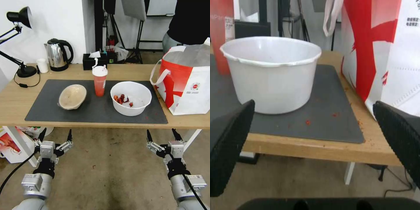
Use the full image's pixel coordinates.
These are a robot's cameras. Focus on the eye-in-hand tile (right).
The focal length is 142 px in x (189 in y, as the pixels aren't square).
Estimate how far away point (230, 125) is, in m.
0.08
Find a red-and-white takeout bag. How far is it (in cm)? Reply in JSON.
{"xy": [395, 52], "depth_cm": 27.5}
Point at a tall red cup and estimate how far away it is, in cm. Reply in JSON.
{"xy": [219, 32], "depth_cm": 40.3}
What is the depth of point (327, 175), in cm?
129.4
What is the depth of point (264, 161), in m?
1.34
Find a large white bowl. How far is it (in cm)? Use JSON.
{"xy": [271, 73], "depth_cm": 25.4}
